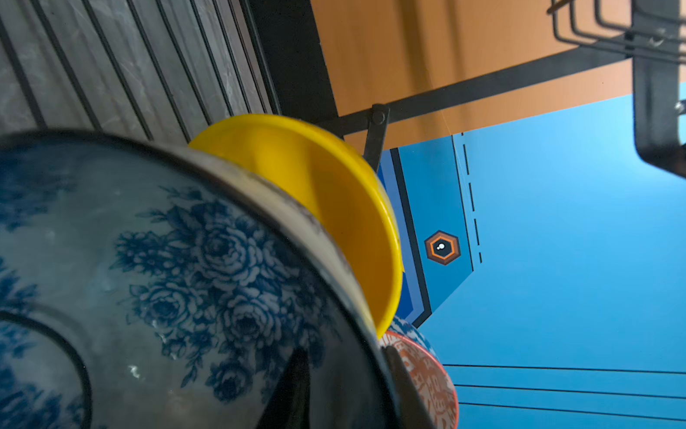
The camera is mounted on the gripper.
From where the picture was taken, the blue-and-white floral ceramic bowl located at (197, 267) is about 4 in away.
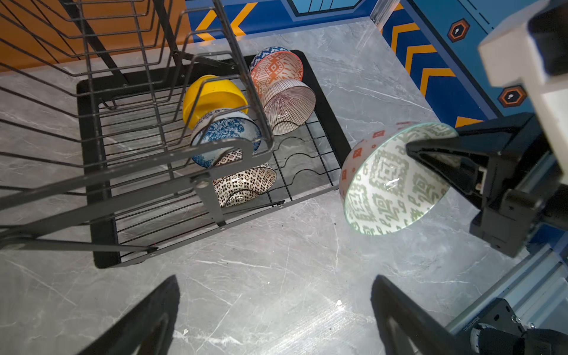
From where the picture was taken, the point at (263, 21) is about 21 in away.
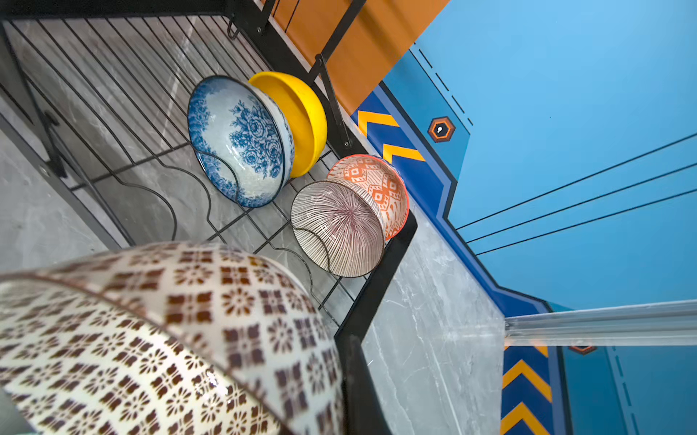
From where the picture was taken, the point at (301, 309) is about 3 in away.
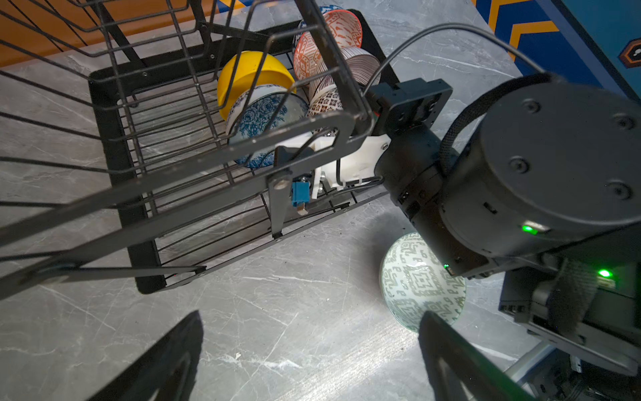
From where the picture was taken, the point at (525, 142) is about 3 in away.
